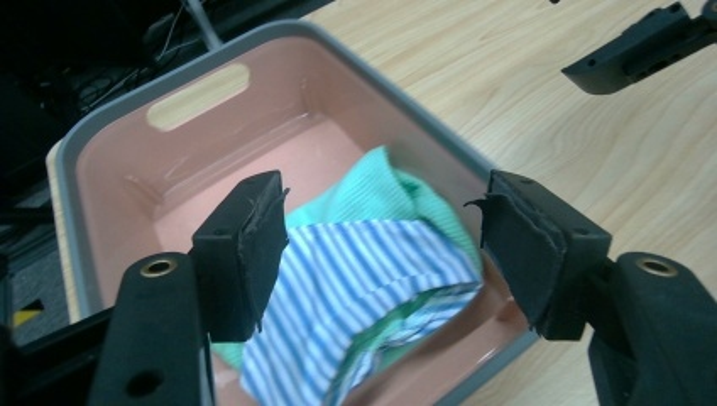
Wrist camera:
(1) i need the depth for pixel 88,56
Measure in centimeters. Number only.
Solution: 146.5
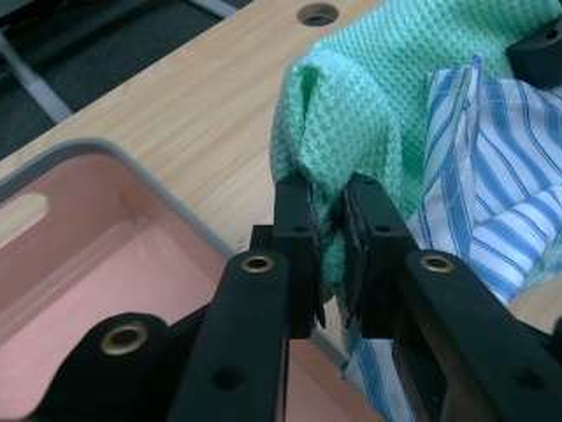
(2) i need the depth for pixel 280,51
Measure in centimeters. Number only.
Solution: 42.4
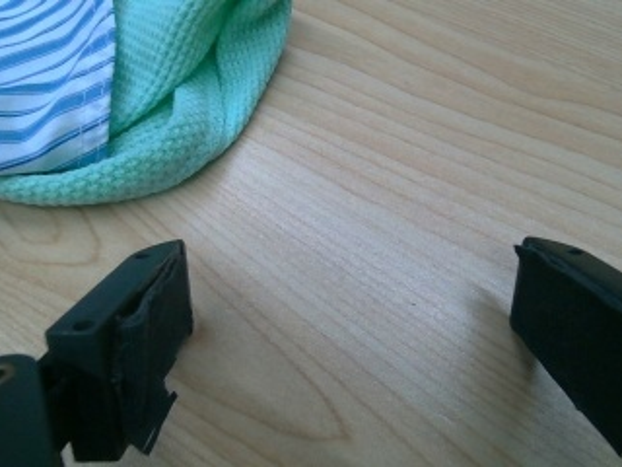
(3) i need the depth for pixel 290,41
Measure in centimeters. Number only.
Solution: 15.4
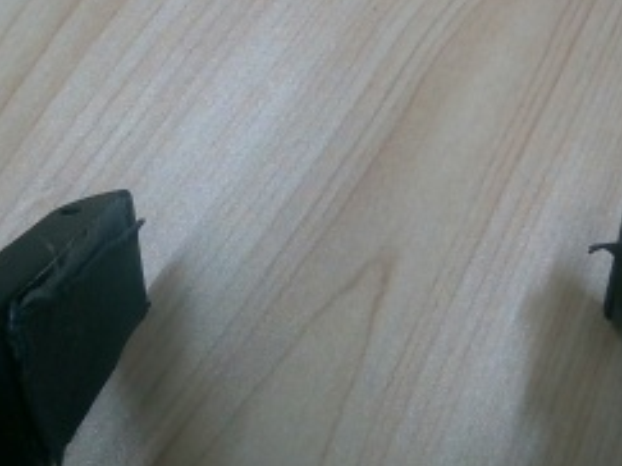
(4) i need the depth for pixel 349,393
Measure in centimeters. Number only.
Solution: 9.5
